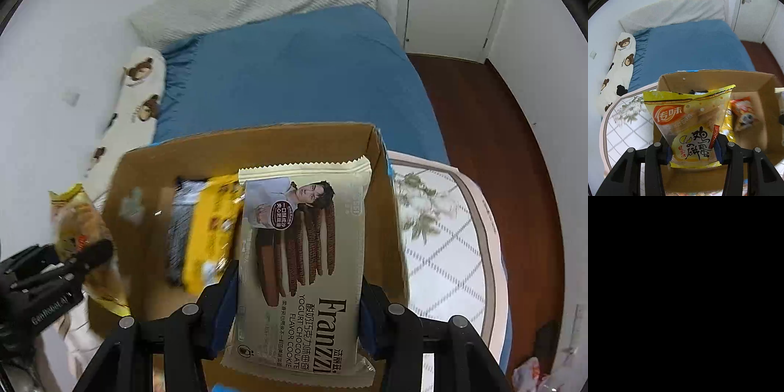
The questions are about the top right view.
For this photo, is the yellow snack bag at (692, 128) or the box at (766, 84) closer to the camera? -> The yellow snack bag.
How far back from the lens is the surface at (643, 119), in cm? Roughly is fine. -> 25 centimetres.
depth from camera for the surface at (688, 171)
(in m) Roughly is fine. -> 0.19 metres.
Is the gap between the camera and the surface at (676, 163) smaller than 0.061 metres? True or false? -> False.
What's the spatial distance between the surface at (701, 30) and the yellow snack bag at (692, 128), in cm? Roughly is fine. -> 110 centimetres.
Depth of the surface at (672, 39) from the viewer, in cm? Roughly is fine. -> 84 centimetres.
